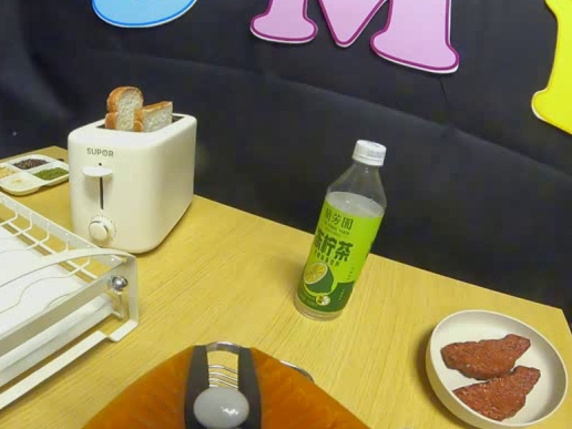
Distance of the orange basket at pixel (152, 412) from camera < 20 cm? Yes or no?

Yes.

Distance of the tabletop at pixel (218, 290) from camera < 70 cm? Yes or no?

Yes.

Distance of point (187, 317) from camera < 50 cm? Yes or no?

Yes.

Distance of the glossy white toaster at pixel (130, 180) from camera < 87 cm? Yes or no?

Yes.

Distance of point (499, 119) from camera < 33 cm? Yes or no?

No.

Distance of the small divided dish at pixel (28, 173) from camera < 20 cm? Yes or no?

No.

